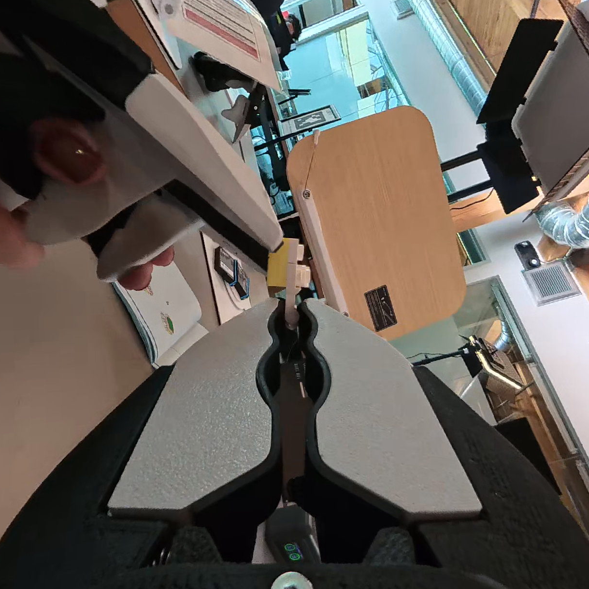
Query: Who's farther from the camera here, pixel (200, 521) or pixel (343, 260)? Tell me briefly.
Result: pixel (343, 260)
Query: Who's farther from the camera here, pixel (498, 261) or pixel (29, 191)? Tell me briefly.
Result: pixel (498, 261)
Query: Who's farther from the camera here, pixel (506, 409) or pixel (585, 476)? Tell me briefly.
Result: pixel (506, 409)
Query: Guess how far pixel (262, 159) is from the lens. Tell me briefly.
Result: 3.75 meters.
